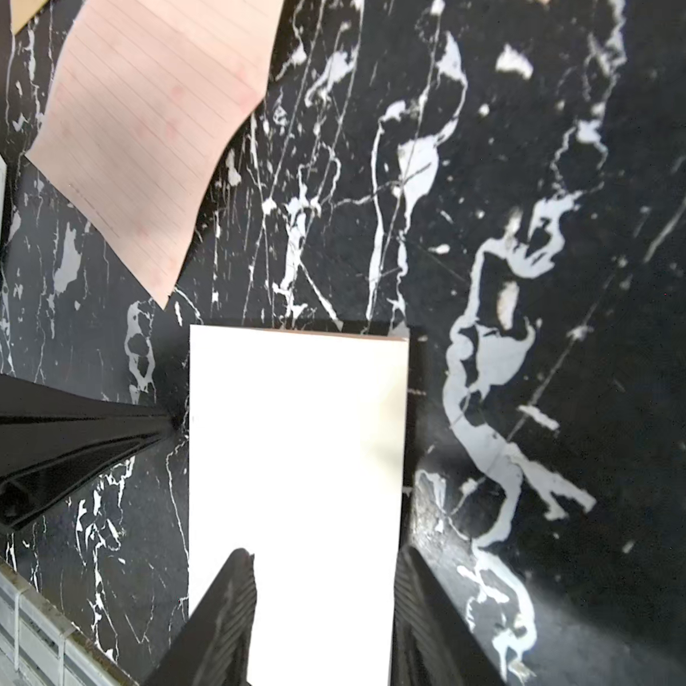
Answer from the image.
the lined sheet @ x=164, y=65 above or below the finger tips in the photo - Above.
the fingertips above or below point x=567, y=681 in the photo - Above.
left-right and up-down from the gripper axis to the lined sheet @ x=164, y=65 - 7.8 cm to the left, 11.8 cm up.
